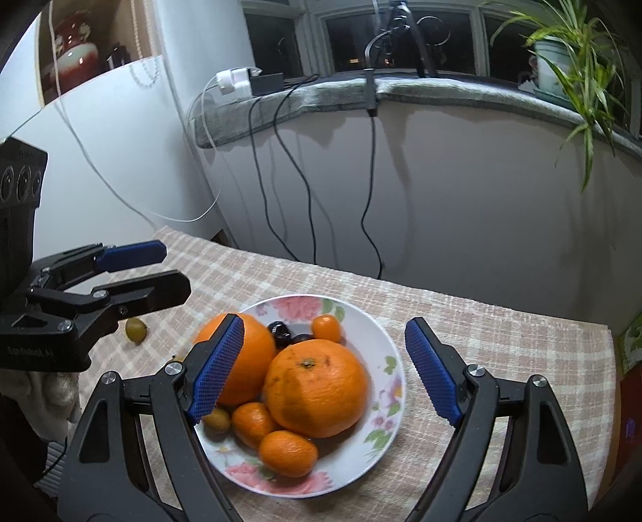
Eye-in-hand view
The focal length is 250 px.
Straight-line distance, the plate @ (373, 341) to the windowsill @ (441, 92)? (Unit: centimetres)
30.1
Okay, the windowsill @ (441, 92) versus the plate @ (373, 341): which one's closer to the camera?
plate
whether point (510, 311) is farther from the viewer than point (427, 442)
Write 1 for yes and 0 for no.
1
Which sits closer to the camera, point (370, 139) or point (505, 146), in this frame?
point (505, 146)
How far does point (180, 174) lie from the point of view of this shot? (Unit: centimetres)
50.8
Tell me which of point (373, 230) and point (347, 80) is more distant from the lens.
point (373, 230)
